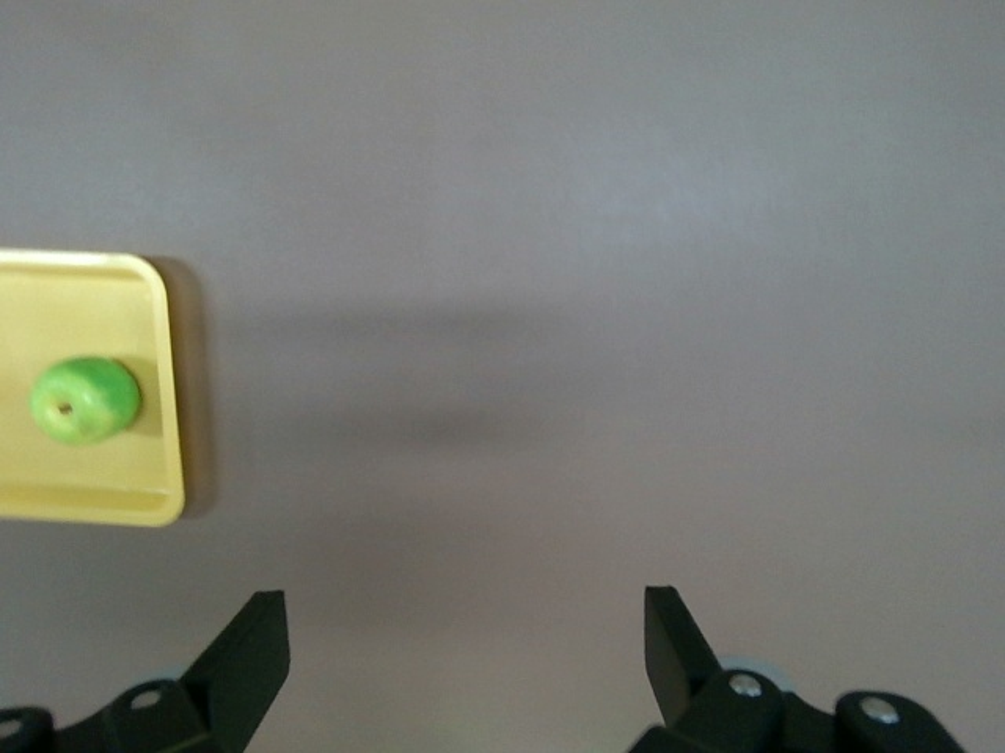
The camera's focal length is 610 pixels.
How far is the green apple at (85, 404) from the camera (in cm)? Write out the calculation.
Real size ≈ 7.7 cm
Endpoints: (85, 358), (85, 443)
Size in the image = 443 - 358 = 85 px
Distance = focal length * real size / size in the image = 610 * 7.7 / 85 = 55.3 cm
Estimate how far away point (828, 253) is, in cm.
51.0
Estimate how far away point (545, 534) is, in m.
0.591
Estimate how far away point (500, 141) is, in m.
0.516
